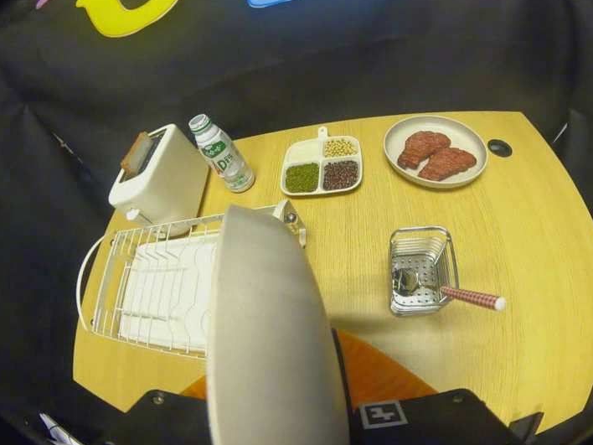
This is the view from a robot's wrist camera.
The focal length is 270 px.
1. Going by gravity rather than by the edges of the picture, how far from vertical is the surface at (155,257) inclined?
88°.
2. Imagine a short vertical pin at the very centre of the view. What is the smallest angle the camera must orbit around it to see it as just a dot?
36°.
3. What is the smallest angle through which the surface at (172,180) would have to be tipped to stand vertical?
0°.
